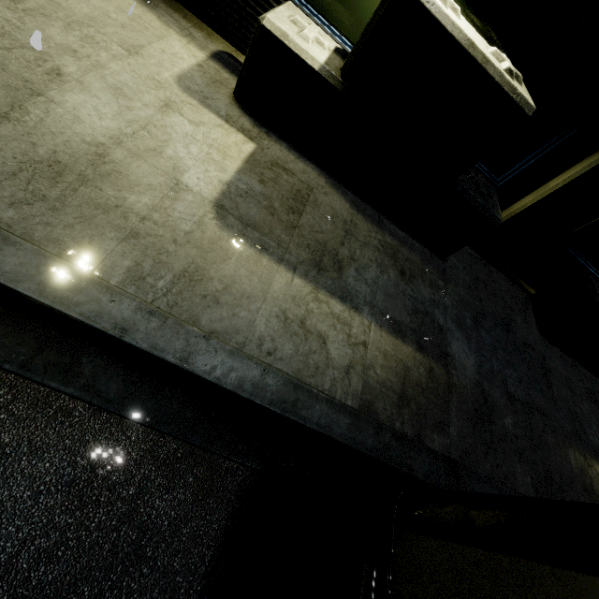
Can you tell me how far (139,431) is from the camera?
84.4 inches

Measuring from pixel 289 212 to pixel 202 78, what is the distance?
2111 mm

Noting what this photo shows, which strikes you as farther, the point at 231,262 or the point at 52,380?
the point at 231,262

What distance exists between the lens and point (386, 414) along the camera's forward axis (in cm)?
298

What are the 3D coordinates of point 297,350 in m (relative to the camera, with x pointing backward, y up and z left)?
(-2.78, -0.47, 0.02)

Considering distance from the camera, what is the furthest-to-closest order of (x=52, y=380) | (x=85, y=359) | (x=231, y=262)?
(x=231, y=262) → (x=85, y=359) → (x=52, y=380)

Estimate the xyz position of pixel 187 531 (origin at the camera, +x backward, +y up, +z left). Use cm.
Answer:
(-204, -158, 76)

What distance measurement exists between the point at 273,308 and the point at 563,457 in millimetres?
4742

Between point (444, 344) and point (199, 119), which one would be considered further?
point (444, 344)

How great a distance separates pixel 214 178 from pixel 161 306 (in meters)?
1.59

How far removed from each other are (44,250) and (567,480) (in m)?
6.38

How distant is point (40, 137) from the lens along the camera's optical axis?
95.2 inches

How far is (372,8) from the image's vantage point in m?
3.85

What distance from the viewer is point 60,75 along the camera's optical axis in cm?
276

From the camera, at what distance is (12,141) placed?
7.52 ft

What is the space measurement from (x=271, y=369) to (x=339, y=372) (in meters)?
0.73

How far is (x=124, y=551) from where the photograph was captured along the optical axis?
1.85 meters

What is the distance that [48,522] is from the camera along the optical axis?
1744mm

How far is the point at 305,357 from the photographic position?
2.79m

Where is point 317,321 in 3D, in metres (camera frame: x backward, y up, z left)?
(-3.05, -0.22, -0.19)

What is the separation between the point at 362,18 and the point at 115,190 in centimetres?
392

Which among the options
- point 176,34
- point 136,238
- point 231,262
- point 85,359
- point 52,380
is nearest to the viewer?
point 52,380

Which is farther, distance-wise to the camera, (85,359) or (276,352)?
(276,352)
